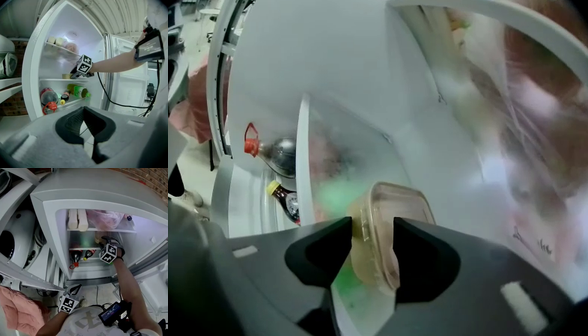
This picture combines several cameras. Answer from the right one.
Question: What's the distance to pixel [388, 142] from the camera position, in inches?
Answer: 14.5

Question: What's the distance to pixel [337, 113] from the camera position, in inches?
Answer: 8.5

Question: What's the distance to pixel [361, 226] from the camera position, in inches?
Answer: 3.8

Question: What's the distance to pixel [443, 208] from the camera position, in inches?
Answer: 9.9

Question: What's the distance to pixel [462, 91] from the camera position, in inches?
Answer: 5.3

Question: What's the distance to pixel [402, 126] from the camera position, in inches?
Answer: 13.2

